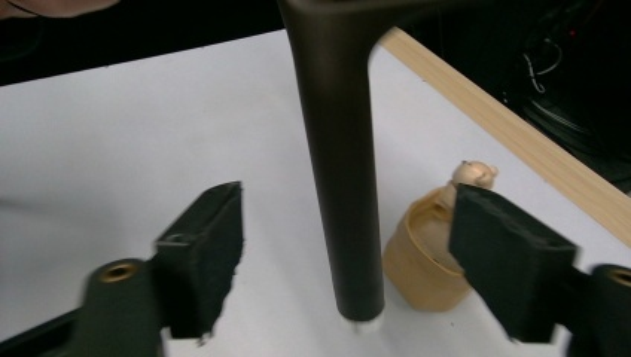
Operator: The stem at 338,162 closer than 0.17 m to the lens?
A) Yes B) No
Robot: A
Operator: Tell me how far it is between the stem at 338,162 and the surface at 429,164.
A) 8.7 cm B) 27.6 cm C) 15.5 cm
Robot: B
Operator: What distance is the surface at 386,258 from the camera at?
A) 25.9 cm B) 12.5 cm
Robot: A
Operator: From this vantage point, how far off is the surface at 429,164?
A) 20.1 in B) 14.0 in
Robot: B
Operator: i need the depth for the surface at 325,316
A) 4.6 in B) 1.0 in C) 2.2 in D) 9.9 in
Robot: D
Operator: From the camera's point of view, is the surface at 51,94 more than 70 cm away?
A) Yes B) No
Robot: B
